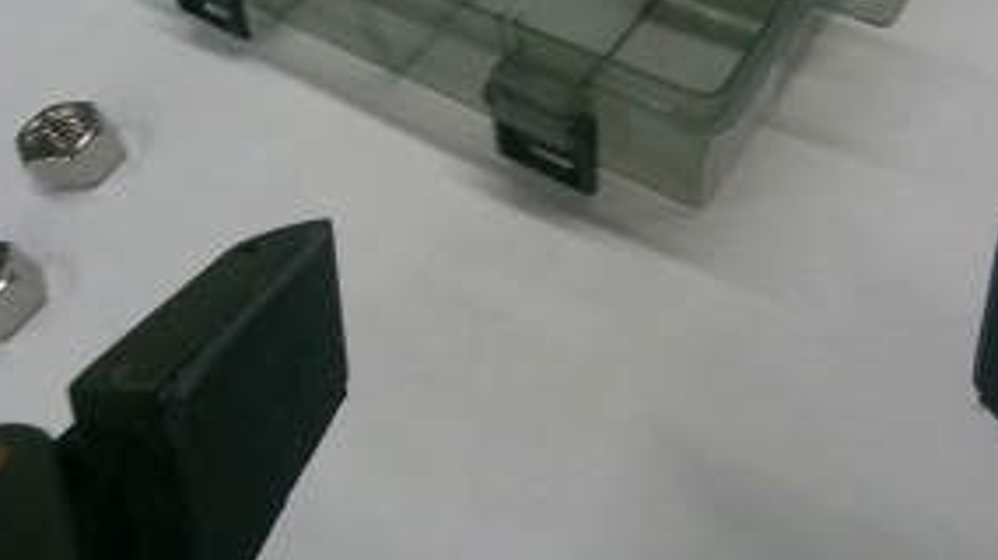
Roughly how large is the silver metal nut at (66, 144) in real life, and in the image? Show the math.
True size ≈ 2.3 cm
Edges: (37, 116), (102, 180)
Size in pixels = √((102 − 37)² + (180 − 116)²) = 91 px
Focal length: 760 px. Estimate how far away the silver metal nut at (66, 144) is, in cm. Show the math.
Depth = focal length × true size ÷ size in pixels = 760 × 2.3 ÷ 91 = 19.2 cm
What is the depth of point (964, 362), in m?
0.16
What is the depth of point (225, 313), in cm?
7.1
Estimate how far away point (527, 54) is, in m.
0.16
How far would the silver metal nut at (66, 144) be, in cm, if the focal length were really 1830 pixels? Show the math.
Depth = focal length × true size ÷ size in pixels = 1830 × 2.3 ÷ 91 = 46.3 cm
